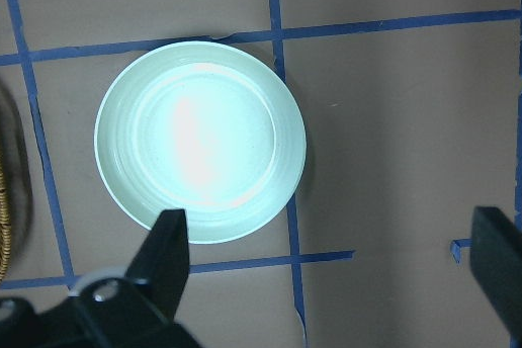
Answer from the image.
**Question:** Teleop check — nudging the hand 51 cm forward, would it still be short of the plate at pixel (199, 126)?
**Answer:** no

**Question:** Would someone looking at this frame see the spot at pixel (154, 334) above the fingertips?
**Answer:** no

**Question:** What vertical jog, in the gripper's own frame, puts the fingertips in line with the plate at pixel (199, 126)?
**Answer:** down: 4.5 cm

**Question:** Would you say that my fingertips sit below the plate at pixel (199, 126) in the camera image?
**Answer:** yes

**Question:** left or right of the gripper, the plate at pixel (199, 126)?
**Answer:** left

